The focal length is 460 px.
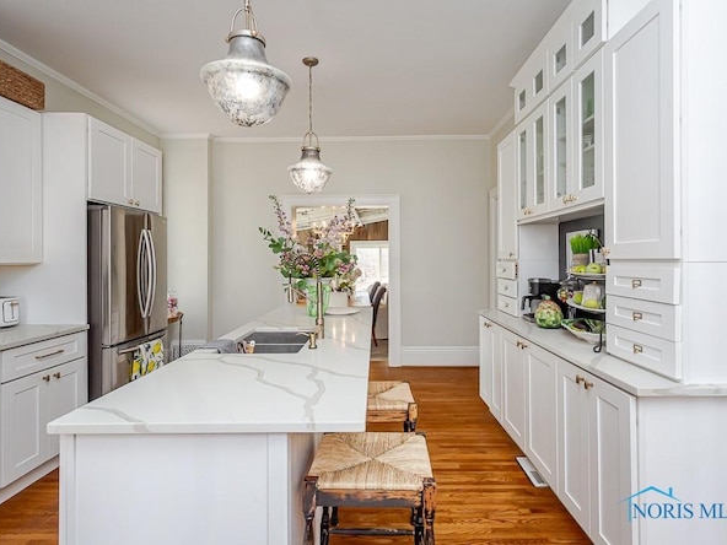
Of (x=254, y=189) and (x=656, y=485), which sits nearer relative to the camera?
(x=656, y=485)

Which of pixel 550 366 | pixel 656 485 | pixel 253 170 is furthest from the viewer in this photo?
pixel 253 170

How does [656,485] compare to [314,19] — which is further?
[314,19]

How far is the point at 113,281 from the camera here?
316cm

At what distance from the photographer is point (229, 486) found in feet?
3.86

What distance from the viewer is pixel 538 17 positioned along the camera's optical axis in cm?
279

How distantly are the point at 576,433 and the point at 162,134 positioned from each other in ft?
16.6

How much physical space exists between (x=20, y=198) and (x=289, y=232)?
5.57ft

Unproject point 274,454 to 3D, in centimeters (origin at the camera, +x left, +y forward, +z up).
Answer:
(22, 117, -46)

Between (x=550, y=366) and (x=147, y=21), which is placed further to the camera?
(x=147, y=21)

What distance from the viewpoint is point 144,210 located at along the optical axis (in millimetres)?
3913

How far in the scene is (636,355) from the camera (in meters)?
1.75

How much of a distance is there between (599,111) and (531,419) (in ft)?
5.30

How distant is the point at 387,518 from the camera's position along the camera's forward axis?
2.23m

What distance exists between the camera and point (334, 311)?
3.25 m

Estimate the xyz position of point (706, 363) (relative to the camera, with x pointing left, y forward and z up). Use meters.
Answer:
(-1.12, 1.50, -0.30)

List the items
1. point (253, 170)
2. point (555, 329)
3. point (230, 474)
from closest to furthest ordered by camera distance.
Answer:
point (230, 474)
point (555, 329)
point (253, 170)

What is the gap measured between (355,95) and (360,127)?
0.93 m

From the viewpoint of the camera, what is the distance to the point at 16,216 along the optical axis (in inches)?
112

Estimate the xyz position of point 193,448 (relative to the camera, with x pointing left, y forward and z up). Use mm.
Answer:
(430, 1170, -446)

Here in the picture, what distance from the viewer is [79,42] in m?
3.12

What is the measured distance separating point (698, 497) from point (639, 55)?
1570mm

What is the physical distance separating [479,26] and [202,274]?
3.78 meters
